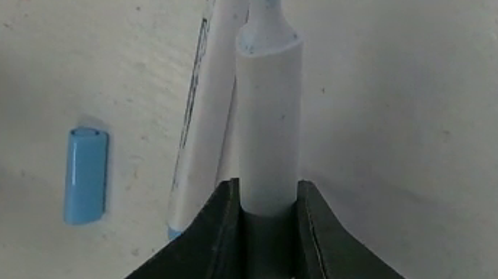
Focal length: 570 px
Input: Looking at the cyan cap at [86, 161], how wide is it? Reply in plain English.
Output: My estimate is 0.5 inches.
Input: What is the longest dimension of the cyan cap at [86, 161]? Reply in plain English.
Output: Approximately 1.3 inches.
